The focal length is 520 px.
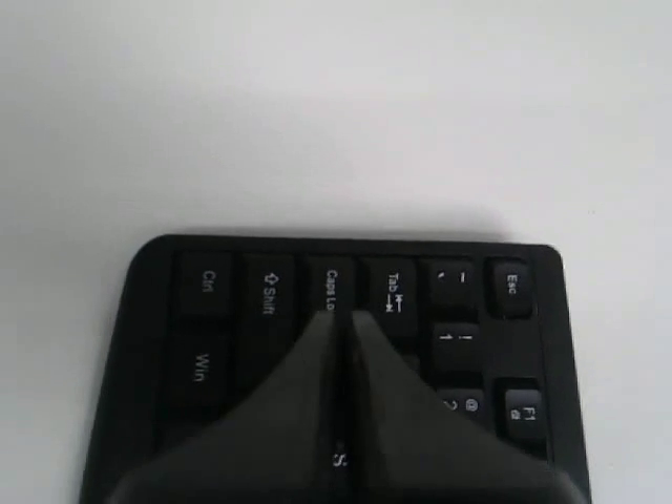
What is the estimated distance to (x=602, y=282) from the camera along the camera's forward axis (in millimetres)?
193

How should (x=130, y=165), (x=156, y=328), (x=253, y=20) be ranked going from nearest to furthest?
(x=156, y=328), (x=130, y=165), (x=253, y=20)

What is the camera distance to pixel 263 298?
0.511 feet

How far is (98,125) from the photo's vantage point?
0.614 feet

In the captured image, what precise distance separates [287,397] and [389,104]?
0.489ft

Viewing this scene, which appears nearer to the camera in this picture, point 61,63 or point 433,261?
point 433,261

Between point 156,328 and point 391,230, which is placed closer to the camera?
point 156,328

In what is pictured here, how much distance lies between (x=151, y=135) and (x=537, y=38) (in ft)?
0.537

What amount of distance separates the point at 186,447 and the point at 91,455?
0.103 metres

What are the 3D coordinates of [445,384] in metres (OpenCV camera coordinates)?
(0.033, 0.045, 0.153)

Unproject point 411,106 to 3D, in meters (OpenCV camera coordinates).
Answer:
(0.030, -0.049, 0.206)

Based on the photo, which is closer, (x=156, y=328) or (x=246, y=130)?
(x=156, y=328)

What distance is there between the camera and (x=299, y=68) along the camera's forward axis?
0.671 feet

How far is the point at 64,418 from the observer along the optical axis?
0.516 feet

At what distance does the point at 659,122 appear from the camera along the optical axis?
0.217 metres

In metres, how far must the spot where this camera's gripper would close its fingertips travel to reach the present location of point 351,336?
0.022

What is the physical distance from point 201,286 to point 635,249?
161 mm

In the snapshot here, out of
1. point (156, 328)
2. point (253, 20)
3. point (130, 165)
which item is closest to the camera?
point (156, 328)

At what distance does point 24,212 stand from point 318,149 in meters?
0.103

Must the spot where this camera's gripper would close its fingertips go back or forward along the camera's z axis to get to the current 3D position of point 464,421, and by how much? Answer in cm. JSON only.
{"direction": "back", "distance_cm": 5.0}

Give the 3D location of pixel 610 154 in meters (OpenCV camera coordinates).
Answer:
(0.111, -0.030, 0.210)

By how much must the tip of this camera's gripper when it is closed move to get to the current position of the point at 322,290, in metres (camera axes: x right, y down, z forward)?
(-0.005, -0.015, 0.038)

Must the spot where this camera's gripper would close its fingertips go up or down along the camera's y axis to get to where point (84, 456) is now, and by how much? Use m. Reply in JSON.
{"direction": "down", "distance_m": 0.033}

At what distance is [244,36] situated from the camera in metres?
0.206

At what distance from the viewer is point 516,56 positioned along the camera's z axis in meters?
0.219

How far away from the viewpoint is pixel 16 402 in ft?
0.515

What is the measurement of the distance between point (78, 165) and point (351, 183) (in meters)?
0.096
